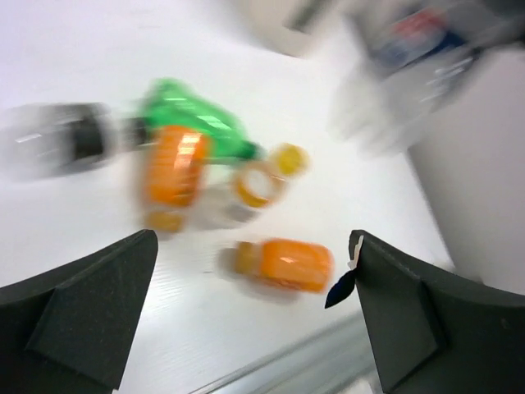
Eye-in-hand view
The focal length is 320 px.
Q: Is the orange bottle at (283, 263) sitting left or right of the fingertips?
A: Right.
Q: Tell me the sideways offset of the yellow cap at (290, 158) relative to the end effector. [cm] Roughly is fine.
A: Just about 3 cm right.
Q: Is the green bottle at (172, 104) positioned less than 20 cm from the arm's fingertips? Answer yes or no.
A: no
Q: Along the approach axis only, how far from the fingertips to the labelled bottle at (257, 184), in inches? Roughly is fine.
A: Estimated 6 in.
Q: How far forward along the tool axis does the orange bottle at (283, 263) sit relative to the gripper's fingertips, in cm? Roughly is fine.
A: Around 10 cm forward.
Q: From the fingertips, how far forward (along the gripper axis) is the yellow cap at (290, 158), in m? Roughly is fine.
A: About 0.16 m.
